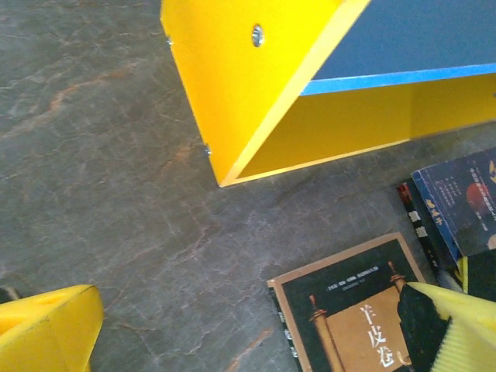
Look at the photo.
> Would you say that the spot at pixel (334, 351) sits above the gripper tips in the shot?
no
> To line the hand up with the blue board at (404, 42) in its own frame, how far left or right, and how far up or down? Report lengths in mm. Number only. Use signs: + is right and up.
+100, +71
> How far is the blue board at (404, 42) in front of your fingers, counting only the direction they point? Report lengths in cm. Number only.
15.0
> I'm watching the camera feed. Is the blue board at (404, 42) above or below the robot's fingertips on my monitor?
above
